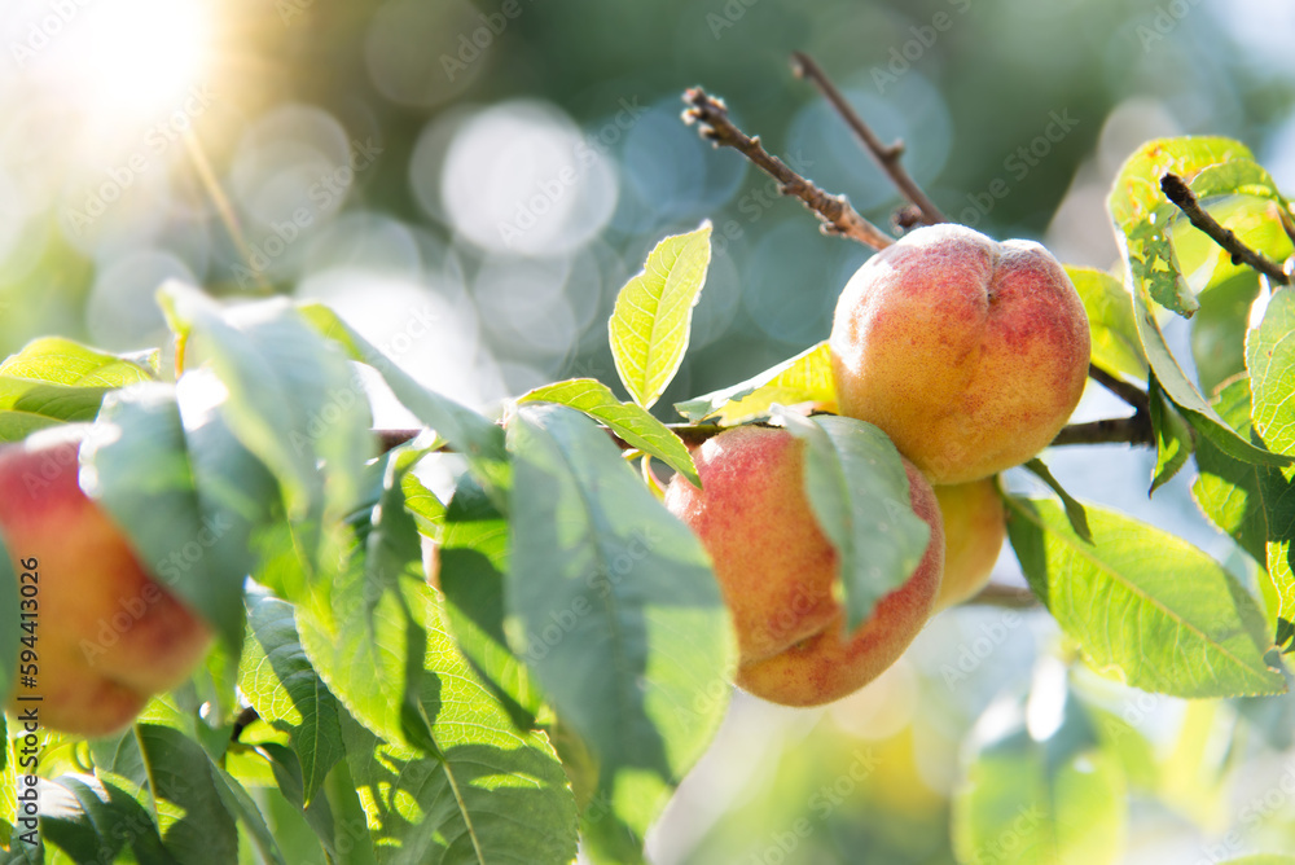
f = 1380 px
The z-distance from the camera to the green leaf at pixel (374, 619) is 28.4 centimeters.
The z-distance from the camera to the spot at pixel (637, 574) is 24.8 centimeters.
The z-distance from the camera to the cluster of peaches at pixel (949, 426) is 33.8 centimeters.
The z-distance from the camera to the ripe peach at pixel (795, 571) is 31.3 centimeters.
